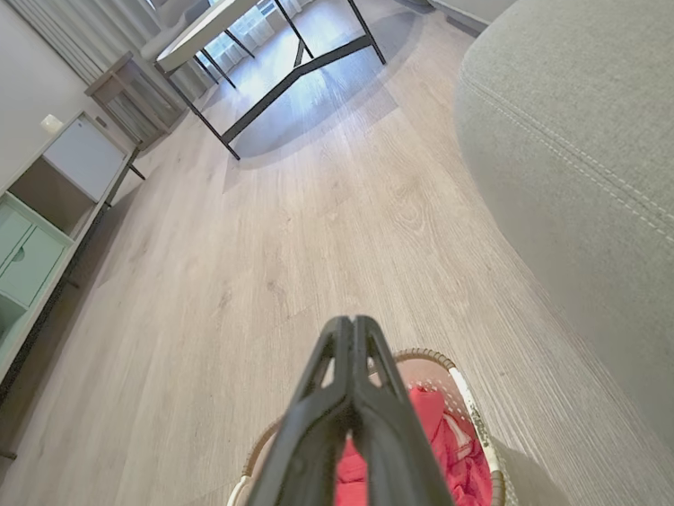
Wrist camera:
**Question:** Taking depth into account, what's the distance between the surface at [55, 371] and the surface at [332, 86], in centimeters? Number only.
**Answer:** 152

**Question:** Taking depth into account, what's the distance between the surface at [634, 124] and the surface at [100, 380], in centimeters? Number only.
**Answer:** 148

**Question:** Taking depth into account, what's the distance between the surface at [82, 384] and the surface at [143, 411], in centimeters? Number only.
**Answer:** 47

